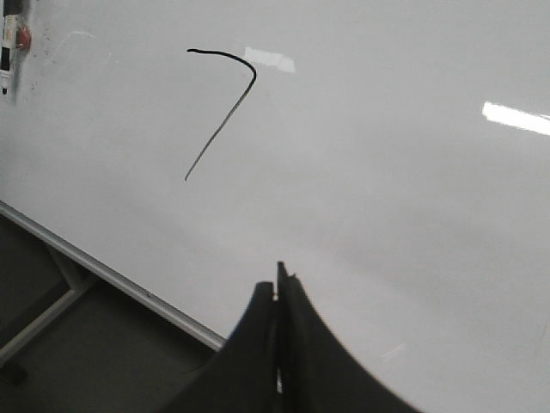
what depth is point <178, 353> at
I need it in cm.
118.9 centimetres
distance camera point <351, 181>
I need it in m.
0.366 metres
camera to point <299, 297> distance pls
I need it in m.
0.101 metres
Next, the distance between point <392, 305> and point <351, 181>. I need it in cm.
10.9 centimetres
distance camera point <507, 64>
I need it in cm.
30.1 centimetres
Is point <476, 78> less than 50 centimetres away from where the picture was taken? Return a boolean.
true
